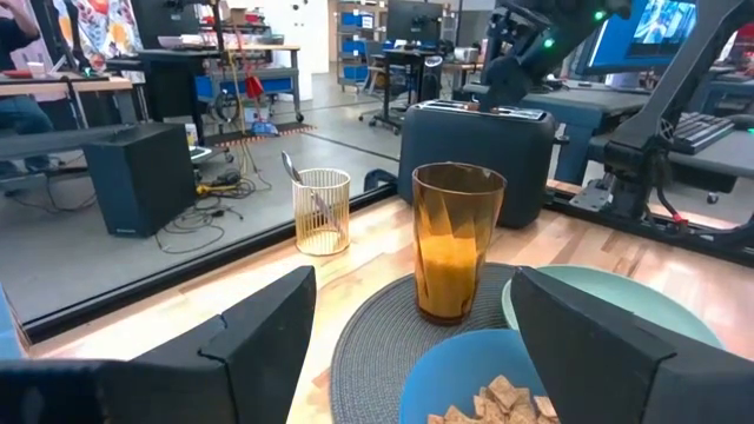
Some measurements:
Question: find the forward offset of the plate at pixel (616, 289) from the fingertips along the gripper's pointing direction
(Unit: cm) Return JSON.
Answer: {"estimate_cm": 28.8}

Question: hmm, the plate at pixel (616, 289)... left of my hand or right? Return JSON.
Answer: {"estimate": "right"}

